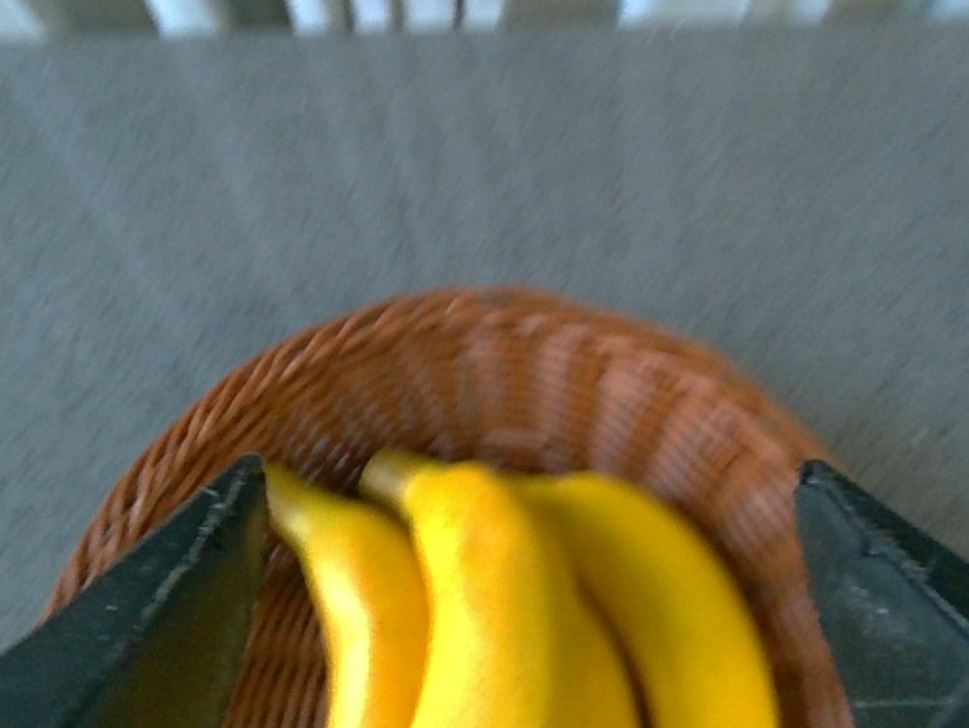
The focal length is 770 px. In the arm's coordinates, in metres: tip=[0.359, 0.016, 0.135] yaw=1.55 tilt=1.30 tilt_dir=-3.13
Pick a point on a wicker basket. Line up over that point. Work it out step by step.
Wicker basket: at (518, 377)
Where the gripper would land: (547, 724)
Error right in the picture ≈ -0.004 m
Error up in the picture ≈ 0.120 m
Picture right, in the arm's axes = (cos(yaw), sin(yaw)) = (cos(1.55), sin(1.55)) = (0.021, 1.000)
Picture up, in the arm's axes = (-sin(yaw), cos(yaw)) = (-1.000, 0.021)
Move = error right * picture right + error up * picture up = -0.004 * (0.021, 1.000) + 0.120 * (-1.000, 0.021) = (-0.120, -0.001) m
New position = tip + move = (0.359, 0.016) + (-0.120, -0.001) = (0.239, 0.015) m
Length of the move = sqrt((-0.120)^2 + (-0.001)^2) = 0.120 m
Lined up before moving (within 0.02 m)? 0.120 >= 0.02, so no
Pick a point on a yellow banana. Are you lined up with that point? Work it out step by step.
Yellow banana: at (356, 551)
Where the gripper would land: (547, 724)
Error right in the picture ≈ -0.056 m
Error up in the picture ≈ 0.056 m
Picture right, in the arm's axes = (cos(yaw), sin(yaw)) = (cos(1.55), sin(1.55)) = (0.021, 1.000)
Picture up, in the arm's axes = (-sin(yaw), cos(yaw)) = (-1.000, 0.021)
Move = error right * picture right + error up * picture up = -0.056 * (0.021, 1.000) + 0.056 * (-1.000, 0.021) = (-0.057, -0.055) m
New position = tip + move = (0.359, 0.016) + (-0.057, -0.055) = (0.302, -0.039) m
Length of the move = sqrt((-0.057)^2 + (-0.055)^2) = 0.079 m
Lined up (within 0.02 m)? 0.079 >= 0.02, so no
